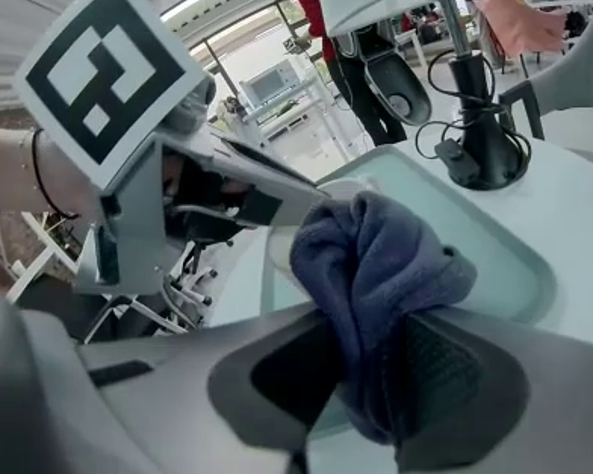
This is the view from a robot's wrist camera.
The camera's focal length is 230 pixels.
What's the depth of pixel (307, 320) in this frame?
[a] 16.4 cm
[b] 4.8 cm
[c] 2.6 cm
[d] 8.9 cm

[d]

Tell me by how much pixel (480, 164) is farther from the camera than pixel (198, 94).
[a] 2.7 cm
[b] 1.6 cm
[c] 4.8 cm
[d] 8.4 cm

[c]

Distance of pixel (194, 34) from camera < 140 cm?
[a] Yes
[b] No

[b]

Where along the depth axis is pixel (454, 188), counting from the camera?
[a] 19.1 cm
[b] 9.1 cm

[a]

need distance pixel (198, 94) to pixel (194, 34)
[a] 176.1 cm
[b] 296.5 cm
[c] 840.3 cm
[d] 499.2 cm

[d]

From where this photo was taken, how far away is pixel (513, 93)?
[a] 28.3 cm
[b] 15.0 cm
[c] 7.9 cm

[a]

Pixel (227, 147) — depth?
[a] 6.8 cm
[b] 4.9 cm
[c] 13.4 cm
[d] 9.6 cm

[c]

